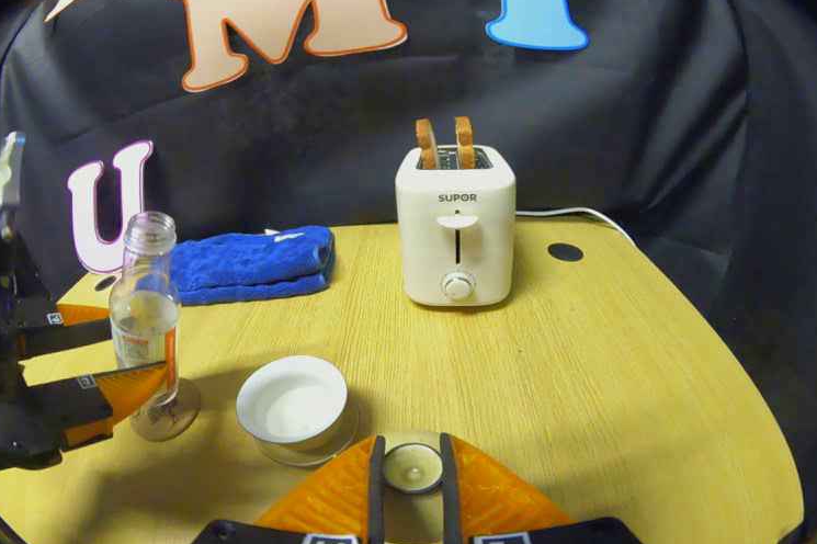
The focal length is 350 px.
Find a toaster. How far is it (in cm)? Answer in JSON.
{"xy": [452, 202], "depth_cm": 32.8}
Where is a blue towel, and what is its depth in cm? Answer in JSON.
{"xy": [233, 268], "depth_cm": 49.1}
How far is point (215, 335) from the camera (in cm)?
39.5
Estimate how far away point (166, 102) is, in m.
0.434
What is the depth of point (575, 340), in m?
0.340
